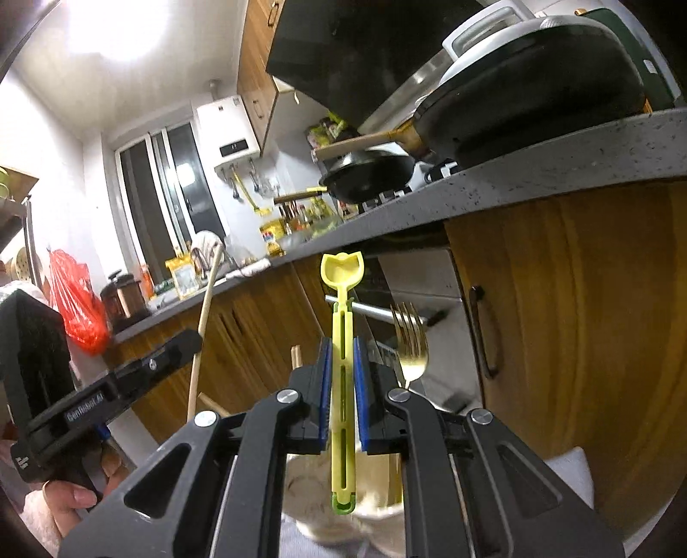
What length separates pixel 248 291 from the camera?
4.113 ft

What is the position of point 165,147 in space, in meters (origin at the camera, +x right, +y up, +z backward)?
(-1.427, 1.089, -1.599)

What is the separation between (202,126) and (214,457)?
6.622ft

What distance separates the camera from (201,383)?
116.2 centimetres

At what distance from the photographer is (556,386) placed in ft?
0.746

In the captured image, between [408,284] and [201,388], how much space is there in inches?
48.36

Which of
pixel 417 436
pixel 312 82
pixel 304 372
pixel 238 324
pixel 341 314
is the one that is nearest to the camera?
pixel 417 436

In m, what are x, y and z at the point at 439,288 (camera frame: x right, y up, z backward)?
(0.152, -0.010, -0.387)

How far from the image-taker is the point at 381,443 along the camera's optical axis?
0.065 m

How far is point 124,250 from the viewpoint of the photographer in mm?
1460

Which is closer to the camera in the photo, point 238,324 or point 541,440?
point 541,440

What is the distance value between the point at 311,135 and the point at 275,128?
242mm

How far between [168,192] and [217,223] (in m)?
0.528

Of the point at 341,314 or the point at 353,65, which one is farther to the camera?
the point at 353,65

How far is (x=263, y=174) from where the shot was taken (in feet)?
5.742

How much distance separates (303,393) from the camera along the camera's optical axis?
3.27 inches

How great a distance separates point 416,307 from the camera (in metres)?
0.468

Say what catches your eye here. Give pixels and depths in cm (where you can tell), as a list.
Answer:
- metal fork (410, 339): 20.0 cm
- yellow plastic spoon (342, 275): 14.9 cm
- grey cloth (566, 468)
